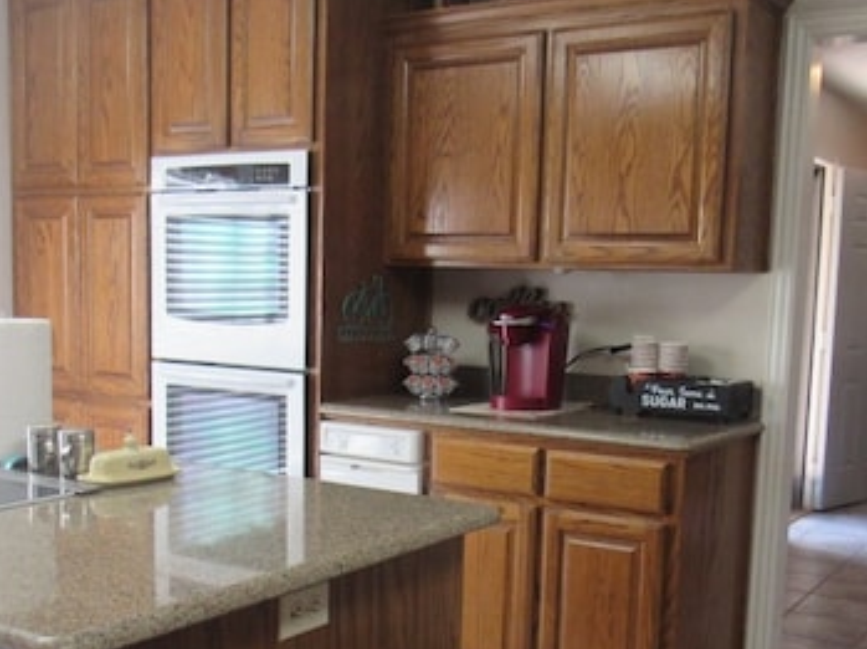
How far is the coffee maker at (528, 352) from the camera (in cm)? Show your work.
Endpoints: (551, 306), (551, 411)
True size ≈ 32.0 cm
Apparent size = 411 - 306 = 105 px
Focal length ≈ 1130 px
Depth = focal length * true size / apparent size = 1130 * 32.0 / 105 = 344.4 cm
